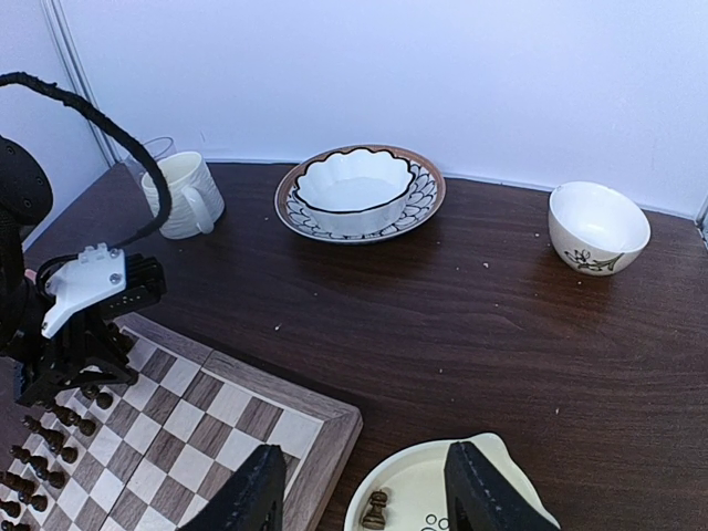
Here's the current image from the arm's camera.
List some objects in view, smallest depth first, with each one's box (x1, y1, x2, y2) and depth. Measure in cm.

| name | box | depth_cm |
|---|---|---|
| brown chess piece | [362, 491, 388, 531] | 20.7 |
| brown chess piece | [59, 447, 77, 464] | 23.0 |
| white scalloped bowl | [344, 433, 560, 531] | 23.3 |
| wooden chess board | [6, 315, 362, 531] | 24.8 |
| white floral bowl | [549, 181, 650, 275] | 37.5 |
| white mug | [142, 152, 225, 239] | 41.3 |
| brown patterned plate | [275, 145, 446, 244] | 42.8 |
| white floral bowl | [293, 147, 416, 236] | 47.1 |
| clear drinking glass | [123, 137, 177, 186] | 51.0 |

